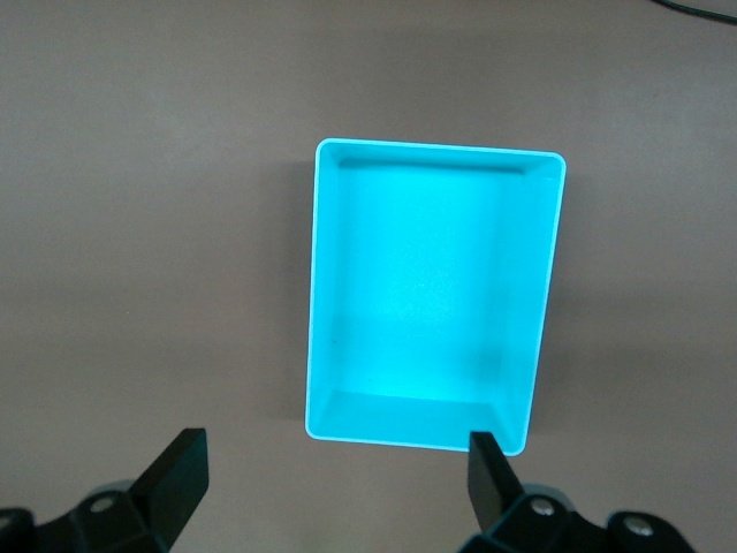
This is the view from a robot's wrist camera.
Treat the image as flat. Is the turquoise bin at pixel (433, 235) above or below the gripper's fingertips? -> In the image, the turquoise bin at pixel (433, 235) is above the gripper's fingertips.
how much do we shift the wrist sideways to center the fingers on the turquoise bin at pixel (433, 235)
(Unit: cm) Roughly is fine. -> That's 9 cm to the right.
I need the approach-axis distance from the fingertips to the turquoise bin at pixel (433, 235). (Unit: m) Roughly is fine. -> 0.39 m ahead.
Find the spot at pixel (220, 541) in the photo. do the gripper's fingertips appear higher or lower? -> In the photo, the gripper's fingertips appear higher than the spot at pixel (220, 541).
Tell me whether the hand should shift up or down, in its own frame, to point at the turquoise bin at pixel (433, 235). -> Move up.
